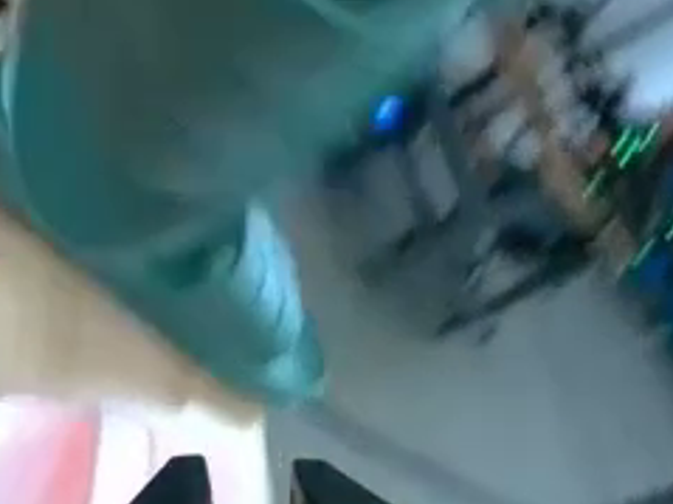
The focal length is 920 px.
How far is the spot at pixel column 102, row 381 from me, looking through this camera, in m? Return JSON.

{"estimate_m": 0.413}

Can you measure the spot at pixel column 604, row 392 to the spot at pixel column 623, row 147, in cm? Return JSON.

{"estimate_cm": 229.9}

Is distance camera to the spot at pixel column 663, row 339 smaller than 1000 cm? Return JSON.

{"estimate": true}

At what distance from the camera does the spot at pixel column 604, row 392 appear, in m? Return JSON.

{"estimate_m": 5.710}

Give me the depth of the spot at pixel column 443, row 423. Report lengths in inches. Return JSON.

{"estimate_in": 142.4}

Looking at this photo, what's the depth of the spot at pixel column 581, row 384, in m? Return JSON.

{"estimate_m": 5.583}

